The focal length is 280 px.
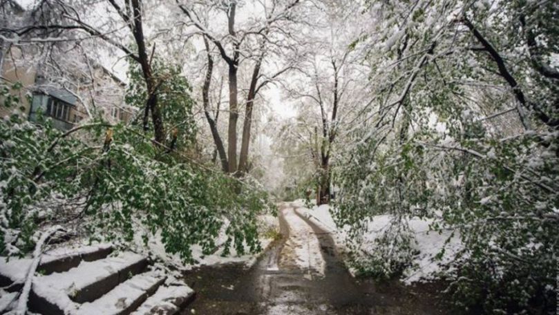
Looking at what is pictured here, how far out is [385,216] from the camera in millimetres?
11531

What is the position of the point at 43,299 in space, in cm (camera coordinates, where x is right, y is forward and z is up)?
(-281, 334, -169)

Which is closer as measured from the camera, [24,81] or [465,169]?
[465,169]

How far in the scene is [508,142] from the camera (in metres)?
3.36

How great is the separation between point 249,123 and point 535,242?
32.8 ft

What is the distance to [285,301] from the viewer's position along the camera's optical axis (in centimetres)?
525

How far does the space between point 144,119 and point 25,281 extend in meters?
4.13

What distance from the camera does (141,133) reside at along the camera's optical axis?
4484 millimetres

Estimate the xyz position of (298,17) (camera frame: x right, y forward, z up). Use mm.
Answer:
(726, 10914, 5443)

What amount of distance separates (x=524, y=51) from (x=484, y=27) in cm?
67

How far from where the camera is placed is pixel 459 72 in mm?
4023

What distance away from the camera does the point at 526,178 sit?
3246 mm

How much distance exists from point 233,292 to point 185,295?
0.98 meters

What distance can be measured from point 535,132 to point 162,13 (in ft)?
36.3

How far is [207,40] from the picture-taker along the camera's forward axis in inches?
465

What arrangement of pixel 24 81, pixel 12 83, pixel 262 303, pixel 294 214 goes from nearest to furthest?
pixel 12 83, pixel 262 303, pixel 24 81, pixel 294 214

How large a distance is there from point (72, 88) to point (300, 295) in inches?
469

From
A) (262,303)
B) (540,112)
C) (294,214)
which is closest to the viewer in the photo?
(540,112)

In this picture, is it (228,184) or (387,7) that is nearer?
(387,7)

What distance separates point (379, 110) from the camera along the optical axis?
4.78 m

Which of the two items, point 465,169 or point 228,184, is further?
point 228,184

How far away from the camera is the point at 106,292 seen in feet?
14.0

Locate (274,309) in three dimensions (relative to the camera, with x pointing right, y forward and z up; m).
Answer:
(-0.08, 4.89, -2.66)
